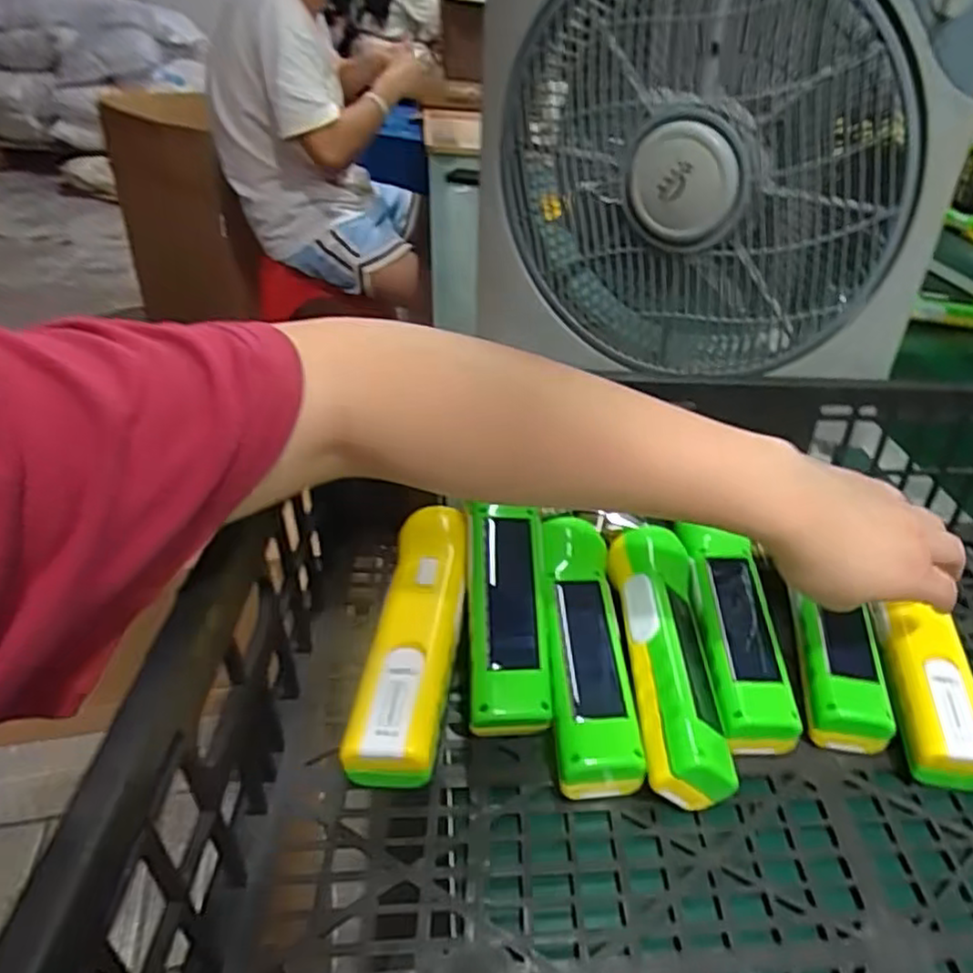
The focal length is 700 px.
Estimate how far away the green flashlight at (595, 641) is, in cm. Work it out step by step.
Endpoints: (577, 516), (602, 799)
Physical span ≈ 16.3 cm
Span in pixels = √((602 − 577)² + (799 − 516)²) = 284 px
Distance = focal length × physical span ÷ span in pixels = 700 × 16.3 ÷ 284 = 40.2 cm
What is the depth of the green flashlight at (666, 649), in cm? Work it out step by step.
Endpoints: (640, 525), (701, 810)
Physical span ≈ 16.5 cm
Span in pixels = √((701 − 640)² + (810 − 525)²) = 291 px
Distance = focal length × physical span ÷ span in pixels = 700 × 16.5 ÷ 291 = 39.7 cm
